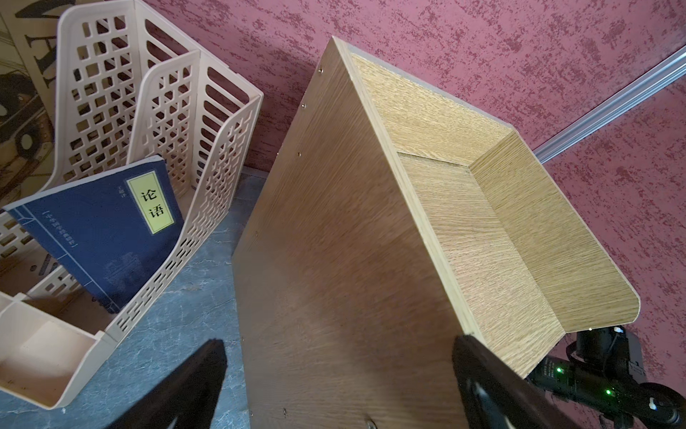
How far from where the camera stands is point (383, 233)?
140 mm

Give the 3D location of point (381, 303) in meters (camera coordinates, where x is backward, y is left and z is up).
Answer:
(-0.140, -0.024, -0.050)

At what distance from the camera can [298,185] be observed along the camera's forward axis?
0.230m

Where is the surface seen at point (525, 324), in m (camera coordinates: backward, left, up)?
(-0.279, -0.214, -0.121)

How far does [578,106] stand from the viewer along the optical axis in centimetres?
57.8

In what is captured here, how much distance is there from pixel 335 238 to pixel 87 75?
1.099ft

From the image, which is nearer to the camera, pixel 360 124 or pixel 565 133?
pixel 360 124

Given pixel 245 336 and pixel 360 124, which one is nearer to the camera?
pixel 360 124

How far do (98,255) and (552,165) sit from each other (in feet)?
3.225

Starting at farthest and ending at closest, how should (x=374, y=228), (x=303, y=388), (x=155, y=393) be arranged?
1. (x=303, y=388)
2. (x=374, y=228)
3. (x=155, y=393)

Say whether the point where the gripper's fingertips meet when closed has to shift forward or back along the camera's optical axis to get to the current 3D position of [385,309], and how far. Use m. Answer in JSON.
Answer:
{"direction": "forward", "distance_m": 0.043}

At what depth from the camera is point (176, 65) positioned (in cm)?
26.2

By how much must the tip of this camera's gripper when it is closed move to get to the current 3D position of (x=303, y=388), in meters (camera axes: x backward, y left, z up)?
(-0.120, 0.033, -0.097)

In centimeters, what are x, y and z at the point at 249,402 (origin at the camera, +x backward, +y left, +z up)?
(-35.4, 13.4, -26.2)

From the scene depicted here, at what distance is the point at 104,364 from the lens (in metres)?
0.313

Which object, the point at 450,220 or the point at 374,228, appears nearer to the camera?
the point at 374,228

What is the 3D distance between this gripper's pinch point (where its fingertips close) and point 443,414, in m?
0.058

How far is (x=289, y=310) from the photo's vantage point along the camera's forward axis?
9.48 inches

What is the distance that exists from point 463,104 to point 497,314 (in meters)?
0.220

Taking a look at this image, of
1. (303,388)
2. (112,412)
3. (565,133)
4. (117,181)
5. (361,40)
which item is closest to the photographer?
(303,388)

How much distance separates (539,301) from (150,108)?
20.36 inches

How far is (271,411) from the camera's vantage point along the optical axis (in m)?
0.282

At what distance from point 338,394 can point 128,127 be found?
44.9cm

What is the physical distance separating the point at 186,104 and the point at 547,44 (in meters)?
0.622

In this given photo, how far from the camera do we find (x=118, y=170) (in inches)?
10.64

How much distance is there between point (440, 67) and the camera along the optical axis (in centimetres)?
45.1

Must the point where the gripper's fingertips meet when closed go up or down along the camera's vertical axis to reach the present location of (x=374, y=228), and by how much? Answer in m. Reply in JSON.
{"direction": "up", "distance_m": 0.041}
